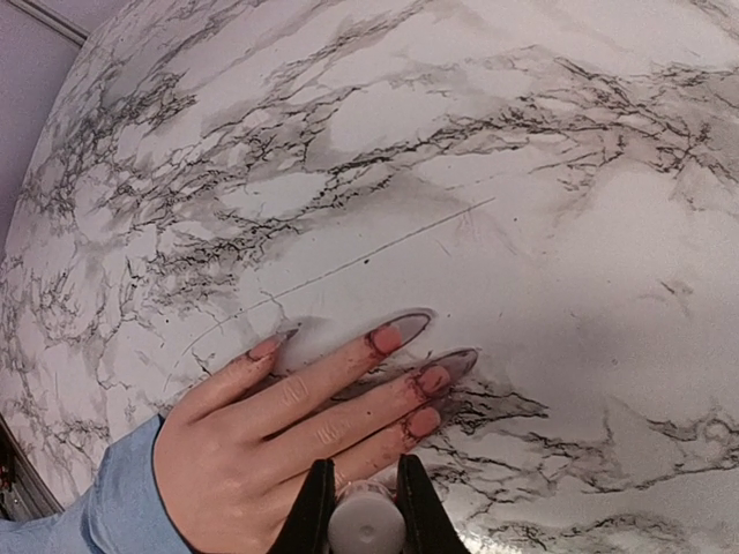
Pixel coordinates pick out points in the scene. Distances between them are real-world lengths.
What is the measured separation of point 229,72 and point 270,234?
6.12 inches

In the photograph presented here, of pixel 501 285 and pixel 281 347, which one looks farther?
pixel 281 347

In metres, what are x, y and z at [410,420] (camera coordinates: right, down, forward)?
(0.019, 0.054, 0.140)

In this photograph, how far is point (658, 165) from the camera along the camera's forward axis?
0.412 ft

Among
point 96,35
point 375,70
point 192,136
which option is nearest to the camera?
point 375,70

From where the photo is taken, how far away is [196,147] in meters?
0.26

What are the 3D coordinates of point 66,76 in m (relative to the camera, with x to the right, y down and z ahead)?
(-0.630, -0.422, 0.621)

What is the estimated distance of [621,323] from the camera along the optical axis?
0.402ft

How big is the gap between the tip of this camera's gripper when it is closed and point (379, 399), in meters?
0.05

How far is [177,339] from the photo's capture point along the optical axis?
8.70 inches

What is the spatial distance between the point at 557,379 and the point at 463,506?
0.06m

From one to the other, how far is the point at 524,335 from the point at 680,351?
62 millimetres

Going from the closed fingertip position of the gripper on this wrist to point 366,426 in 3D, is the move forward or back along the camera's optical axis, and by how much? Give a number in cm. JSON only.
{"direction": "forward", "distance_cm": 4.8}

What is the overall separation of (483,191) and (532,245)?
0.03 m

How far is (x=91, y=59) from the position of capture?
1.626 ft

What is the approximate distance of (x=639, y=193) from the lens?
0.13 metres

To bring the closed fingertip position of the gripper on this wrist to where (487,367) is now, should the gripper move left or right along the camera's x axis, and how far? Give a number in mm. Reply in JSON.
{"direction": "right", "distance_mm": 47}

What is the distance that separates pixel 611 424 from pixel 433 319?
8.1cm

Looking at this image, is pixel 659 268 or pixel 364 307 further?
pixel 364 307

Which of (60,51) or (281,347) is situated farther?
(60,51)

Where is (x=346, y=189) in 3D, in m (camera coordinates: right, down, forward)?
(-0.006, -0.040, 0.189)

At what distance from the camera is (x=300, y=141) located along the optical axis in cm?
21.1

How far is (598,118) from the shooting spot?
141mm

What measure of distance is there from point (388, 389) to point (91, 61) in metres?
0.70

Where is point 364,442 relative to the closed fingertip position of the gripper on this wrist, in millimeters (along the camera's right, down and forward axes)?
(1, 12, 49)

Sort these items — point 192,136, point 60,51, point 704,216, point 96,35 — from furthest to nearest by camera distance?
point 60,51
point 96,35
point 192,136
point 704,216

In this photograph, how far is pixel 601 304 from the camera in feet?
0.42
